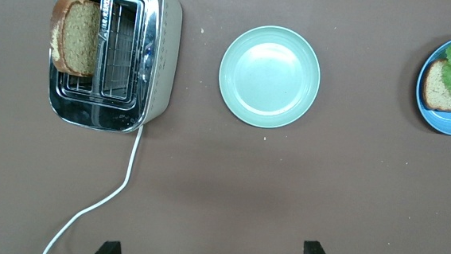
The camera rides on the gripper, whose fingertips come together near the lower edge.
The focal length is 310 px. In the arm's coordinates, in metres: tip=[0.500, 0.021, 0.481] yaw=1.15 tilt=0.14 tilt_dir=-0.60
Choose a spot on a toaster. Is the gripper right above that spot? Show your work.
Toaster: pixel (155, 56)
Spot straight below the gripper: (233, 110)
Gap right in the image ≈ -0.108 m
Gap up in the image ≈ 0.106 m
Image right, in the arm's axes = (cos(yaw), sin(yaw)) = (cos(1.15), sin(1.15)) = (0.408, 0.913)
Image up, in the arm's axes = (-sin(yaw), cos(yaw)) = (-0.913, 0.408)
Move = gap right · image right + gap up · image up = -0.108 · (0.408, 0.913) + 0.106 · (-0.913, 0.408) = (-0.141, -0.055) m
New position = tip + move = (0.500, 0.021) + (-0.141, -0.055) = (0.359, -0.034) m
Distance to move = √((-0.141)² + (-0.055)²) = 0.151 m
Lined up (within 0.02 m)? 0.151 ≥ 0.02, so no
